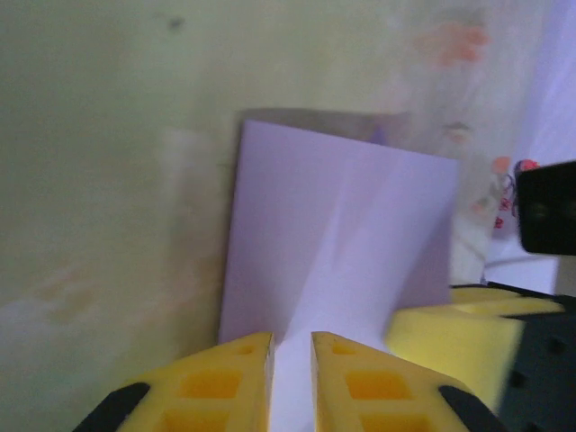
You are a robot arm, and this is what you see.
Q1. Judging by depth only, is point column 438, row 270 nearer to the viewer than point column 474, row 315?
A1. no

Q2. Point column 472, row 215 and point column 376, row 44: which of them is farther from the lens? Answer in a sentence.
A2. My answer is point column 472, row 215.

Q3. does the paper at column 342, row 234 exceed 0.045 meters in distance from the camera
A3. yes

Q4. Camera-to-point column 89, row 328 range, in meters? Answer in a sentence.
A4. The camera is 0.063 meters from point column 89, row 328.

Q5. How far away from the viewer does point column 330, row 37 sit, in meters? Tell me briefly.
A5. About 0.097 meters from the camera.

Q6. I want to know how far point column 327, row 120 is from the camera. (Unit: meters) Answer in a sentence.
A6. It's roughly 0.105 meters from the lens.

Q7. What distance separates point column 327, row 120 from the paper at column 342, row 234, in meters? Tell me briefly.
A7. 0.035 meters or so.

